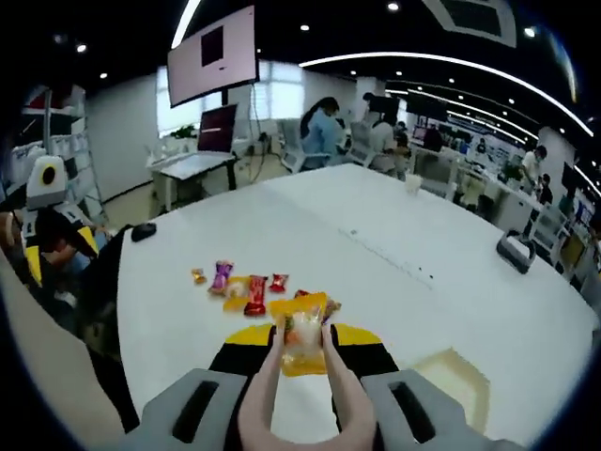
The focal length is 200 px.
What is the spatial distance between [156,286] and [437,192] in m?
2.036

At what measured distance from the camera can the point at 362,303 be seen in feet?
1.066

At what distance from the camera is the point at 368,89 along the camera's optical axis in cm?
464.5

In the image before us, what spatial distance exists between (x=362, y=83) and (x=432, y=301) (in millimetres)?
6594

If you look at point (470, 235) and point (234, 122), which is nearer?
point (470, 235)

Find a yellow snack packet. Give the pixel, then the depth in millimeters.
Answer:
(302, 347), 119 millimeters

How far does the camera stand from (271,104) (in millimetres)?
4313

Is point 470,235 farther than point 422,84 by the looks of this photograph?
No

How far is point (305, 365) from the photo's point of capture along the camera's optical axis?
0.123 m

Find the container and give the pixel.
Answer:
[451,370]

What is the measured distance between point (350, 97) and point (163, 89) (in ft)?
17.538

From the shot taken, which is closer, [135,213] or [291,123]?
[291,123]

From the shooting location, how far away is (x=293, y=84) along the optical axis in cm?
427.0

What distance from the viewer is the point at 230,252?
43.4 centimetres

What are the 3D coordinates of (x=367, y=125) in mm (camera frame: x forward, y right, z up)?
(2003, 748, 1255)

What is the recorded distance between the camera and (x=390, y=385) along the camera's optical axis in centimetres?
4.8

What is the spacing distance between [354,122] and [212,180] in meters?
1.933

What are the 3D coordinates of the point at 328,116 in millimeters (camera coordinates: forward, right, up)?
(1711, 242, 1148)

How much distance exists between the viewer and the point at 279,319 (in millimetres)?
135
